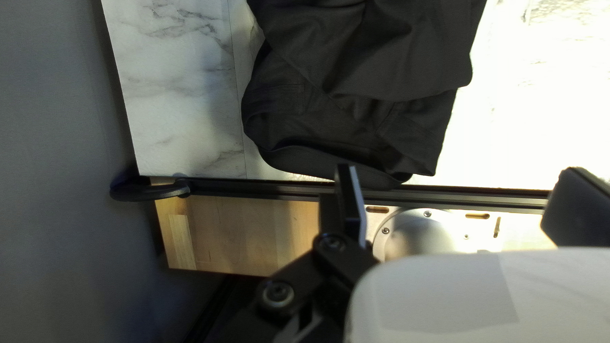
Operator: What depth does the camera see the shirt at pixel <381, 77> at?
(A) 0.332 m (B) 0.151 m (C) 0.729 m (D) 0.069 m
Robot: A
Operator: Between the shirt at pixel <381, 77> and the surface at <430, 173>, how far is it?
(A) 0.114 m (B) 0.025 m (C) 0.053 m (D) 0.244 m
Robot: A
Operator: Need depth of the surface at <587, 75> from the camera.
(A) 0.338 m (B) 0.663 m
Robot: A
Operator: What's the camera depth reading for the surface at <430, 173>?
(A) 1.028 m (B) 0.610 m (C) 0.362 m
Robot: C
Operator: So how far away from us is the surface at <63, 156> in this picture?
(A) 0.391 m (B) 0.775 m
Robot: A
